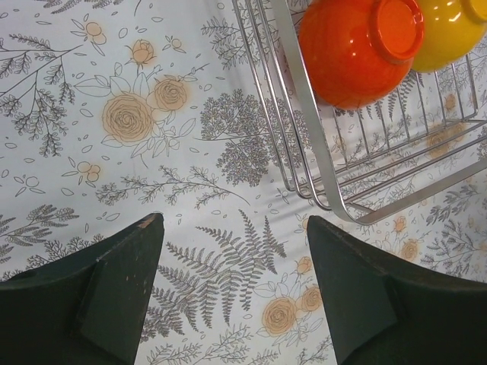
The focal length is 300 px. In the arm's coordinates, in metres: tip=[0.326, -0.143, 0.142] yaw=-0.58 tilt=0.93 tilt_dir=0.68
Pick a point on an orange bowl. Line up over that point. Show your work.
Orange bowl: pixel (359, 45)
Where the gripper would land: (182, 204)
Error right in the image ≈ 0.119 m
Error up in the image ≈ 0.127 m
Image right, in the arm's axes = (cos(yaw), sin(yaw)) = (cos(-0.58), sin(-0.58)) = (0.836, -0.548)
Image up, in the arm's axes = (-sin(yaw), cos(yaw)) = (0.548, 0.836)
Move = error right × image right + error up × image up = 0.119 × (0.836, -0.548) + 0.127 × (0.548, 0.836) = (0.169, 0.041) m
Goal = tip + move = (0.326, -0.143) + (0.169, 0.041) = (0.495, -0.102) m
Distance to move = √(0.169² + 0.041²) = 0.174 m
Lined up before moving (within 0.02 m)? 0.174 ≥ 0.02, so no
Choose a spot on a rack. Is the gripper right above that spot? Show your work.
Rack: pixel (359, 163)
Where the gripper would land: (182, 204)
Error right in the image ≈ 0.191 m
Error up in the image ≈ 0.042 m
Image right, in the arm's axes = (cos(yaw), sin(yaw)) = (cos(-0.58), sin(-0.58)) = (0.836, -0.548)
Image up, in the arm's axes = (-sin(yaw), cos(yaw)) = (0.548, 0.836)
Move = error right × image right + error up × image up = 0.191 × (0.836, -0.548) + 0.042 × (0.548, 0.836) = (0.183, -0.070) m
Goal = tip + move = (0.326, -0.143) + (0.183, -0.070) = (0.509, -0.213) m
Distance to move = √(0.183² + (-0.070)²) = 0.196 m
Lined up (within 0.02 m)? 0.196 ≥ 0.02, so no
